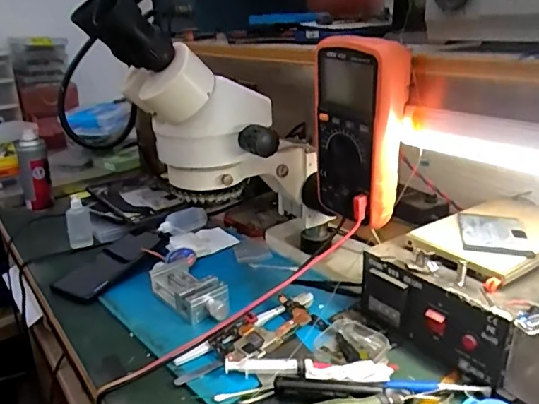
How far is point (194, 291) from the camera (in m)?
0.60
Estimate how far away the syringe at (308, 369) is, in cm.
47.5
